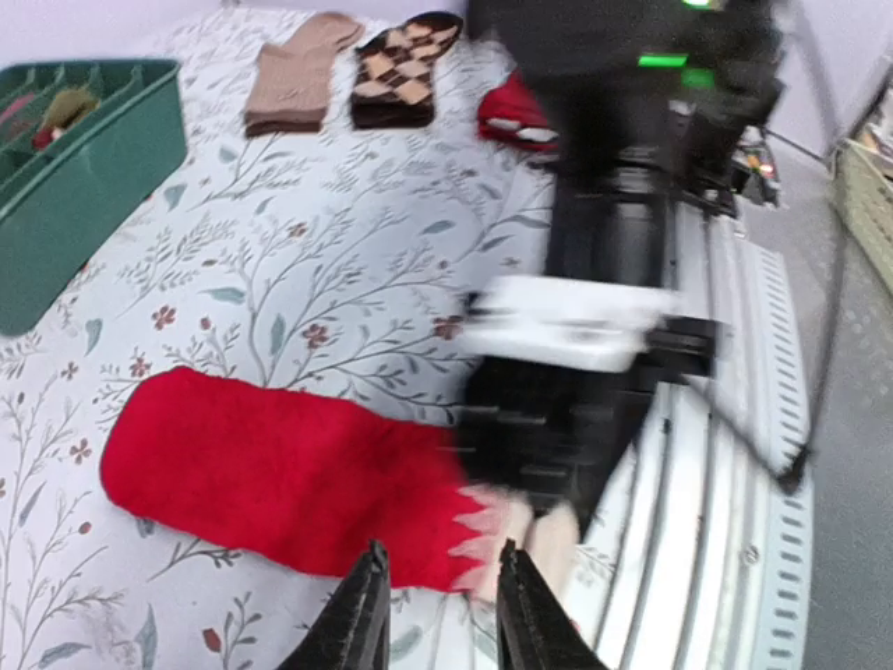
To line the gripper up with the dark green divided bin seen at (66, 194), it needs to move 9.2 in left.
For the fingertips to be even with the dark green divided bin, the arm must advance 6.8 in.
To point straight at the dark green divided bin, the robot's hand shifts in its camera picture up.
